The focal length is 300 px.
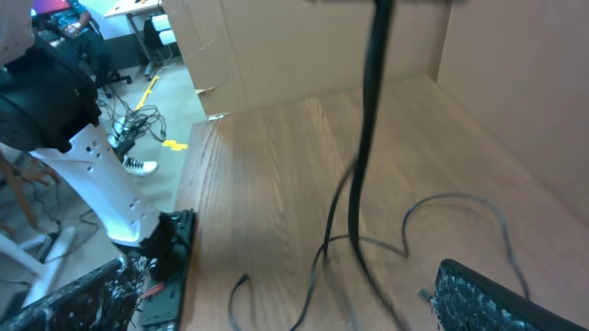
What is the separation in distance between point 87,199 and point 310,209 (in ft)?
1.354

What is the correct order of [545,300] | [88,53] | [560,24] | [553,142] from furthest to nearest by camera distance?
[88,53]
[553,142]
[560,24]
[545,300]

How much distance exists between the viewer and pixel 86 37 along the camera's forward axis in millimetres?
2885

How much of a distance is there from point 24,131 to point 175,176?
6.579ft

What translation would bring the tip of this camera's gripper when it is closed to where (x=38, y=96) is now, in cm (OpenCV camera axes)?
(-25.5, -10.3, 20.3)

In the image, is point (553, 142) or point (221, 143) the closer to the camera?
point (553, 142)

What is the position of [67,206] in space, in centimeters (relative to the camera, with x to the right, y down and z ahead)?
(-160.0, 30.4, 211.1)

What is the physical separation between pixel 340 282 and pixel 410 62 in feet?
2.540

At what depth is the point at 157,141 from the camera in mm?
2602

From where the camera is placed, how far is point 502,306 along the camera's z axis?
0.216 ft

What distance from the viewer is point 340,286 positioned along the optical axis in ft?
1.709

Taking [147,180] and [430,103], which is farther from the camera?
[147,180]

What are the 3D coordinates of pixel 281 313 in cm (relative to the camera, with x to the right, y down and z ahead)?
(-1.8, 25.4, 50.3)

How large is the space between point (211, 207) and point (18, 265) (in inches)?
71.60

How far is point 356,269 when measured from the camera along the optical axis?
0.540m

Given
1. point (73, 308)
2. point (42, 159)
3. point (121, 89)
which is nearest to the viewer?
point (73, 308)

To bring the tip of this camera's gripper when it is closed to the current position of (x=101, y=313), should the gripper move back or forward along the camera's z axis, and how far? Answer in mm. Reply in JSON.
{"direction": "back", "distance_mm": 20}

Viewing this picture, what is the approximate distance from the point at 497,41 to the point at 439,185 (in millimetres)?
359

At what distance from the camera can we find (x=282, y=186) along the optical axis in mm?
727

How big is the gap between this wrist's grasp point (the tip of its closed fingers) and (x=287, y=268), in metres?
0.496

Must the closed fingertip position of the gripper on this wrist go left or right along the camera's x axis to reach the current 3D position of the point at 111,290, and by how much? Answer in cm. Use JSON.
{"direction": "left", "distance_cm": 4.7}

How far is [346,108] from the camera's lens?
3.048ft

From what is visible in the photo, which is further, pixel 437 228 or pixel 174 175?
pixel 174 175

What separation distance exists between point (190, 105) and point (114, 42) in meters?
1.466

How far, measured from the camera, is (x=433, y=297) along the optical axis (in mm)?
483

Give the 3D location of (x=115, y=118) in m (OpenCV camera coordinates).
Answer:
(-1.733, -0.450, 2.917)

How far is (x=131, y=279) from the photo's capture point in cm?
8.7
